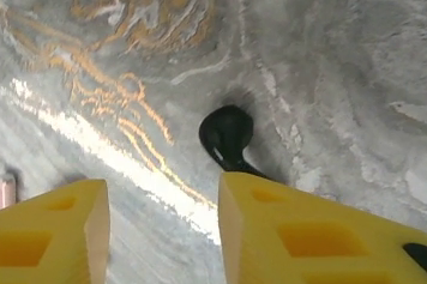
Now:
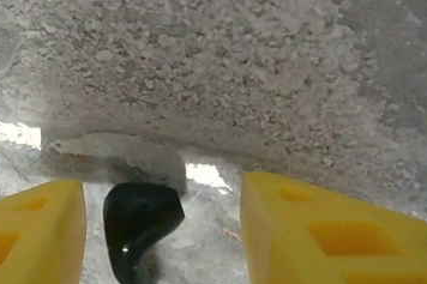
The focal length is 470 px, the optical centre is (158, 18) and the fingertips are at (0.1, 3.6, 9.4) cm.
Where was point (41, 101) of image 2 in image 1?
[401, 67]
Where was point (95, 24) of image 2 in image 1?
out of view
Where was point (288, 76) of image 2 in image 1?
out of view
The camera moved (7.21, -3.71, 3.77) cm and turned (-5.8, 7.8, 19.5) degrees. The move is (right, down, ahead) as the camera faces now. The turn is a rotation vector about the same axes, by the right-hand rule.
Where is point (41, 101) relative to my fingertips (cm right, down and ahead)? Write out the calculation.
In image 1: (401, 67)
Lens distortion: small
Without the rotation = (401, 67) rotated by (5.8, -7.8, -19.5) degrees = (321, -50)
Disparity in x = 321 - 41 = 280 px
Pixels from centre = 321 - 158 = 163 px
Depth = (focal length * move right - pixels from centre * move ahead) / disparity = (470 * 7.21 - 163 * 3.77) / 280 = (3388.7 - 614.51) / 280 = 2774.19 / 280 = 9.9 cm
Right of the camera = (x - centre x) * depth / focal length = (41 - 158) * 9.9 / 470 = -2.5 cm
Down from the camera = (y - centre y) * depth / focal length = (101 - 18) * 9.9 / 470 = 1.7 cm
From the fingertips = (right, down, depth) - fingertips = (-2.5, 1.7, 9.9) - (0.1, 3.6, 9.4) = (-2.6, -1.9, 0.5) cm
Between the fingers? maybe
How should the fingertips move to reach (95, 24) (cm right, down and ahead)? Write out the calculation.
In image 1: out of view, so can't triangulate
Depth by eye: about 9.2 cm
Right of the camera = (x - centre x) * depth / focal length = (95 - 158) * 9.2 / 470 = -1.2 cm
Down from the camera = (y - centre y) * depth / focal length = (24 - 18) * 9.2 / 470 = 0.1 cm
From the fingertips = (right, down, depth) - fingertips = (-1.2, 0.1, 9.2) - (0.1, 3.6, 9.4) = (-1.3, -3.5, -0.2) cm
Between the fingers? no
